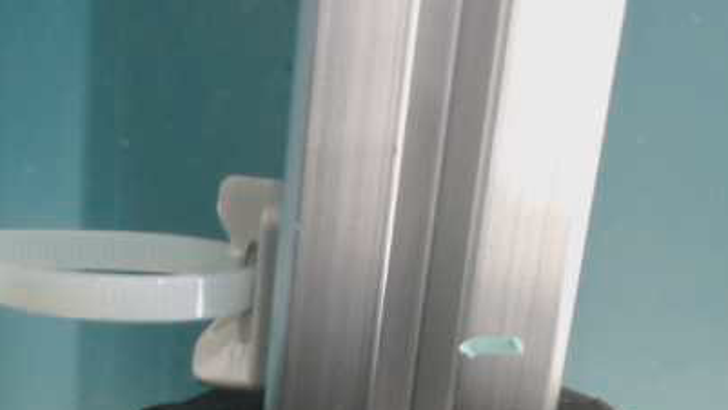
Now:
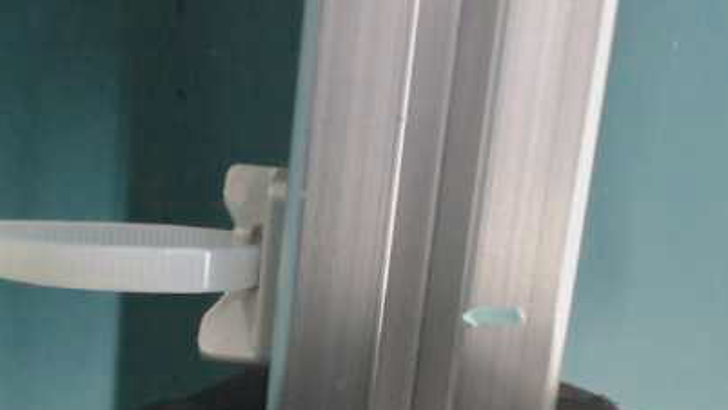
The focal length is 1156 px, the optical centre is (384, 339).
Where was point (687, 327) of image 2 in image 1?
[699, 249]
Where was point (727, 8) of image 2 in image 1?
out of view
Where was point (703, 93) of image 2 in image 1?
[709, 55]
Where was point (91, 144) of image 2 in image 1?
[215, 102]
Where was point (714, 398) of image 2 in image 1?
[722, 308]
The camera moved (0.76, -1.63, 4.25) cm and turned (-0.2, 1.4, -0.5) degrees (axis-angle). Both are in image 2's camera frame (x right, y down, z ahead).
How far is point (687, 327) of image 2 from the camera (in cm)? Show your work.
Same point in image 1: (699, 249)
Lens distortion: small
Without the rotation = (699, 249) rotated by (0.2, -1.4, 0.5) degrees = (670, 248)
Shift in y = 248 - 327 = -79 px
Pixels from centre = 248 - 339 = -91 px
Depth = (focal length * move down - pixels from centre * move ahead) / shift = (1156 * (-1.63) - (-91) * 4.25) / (-79) = (-1884.28 - (-386.75)) / (-79) = -1497.53 / (-79) = 19.0 cm
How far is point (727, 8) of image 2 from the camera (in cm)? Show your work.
Same point in image 1: out of view, so can't triangulate
Depth: about 17.7 cm
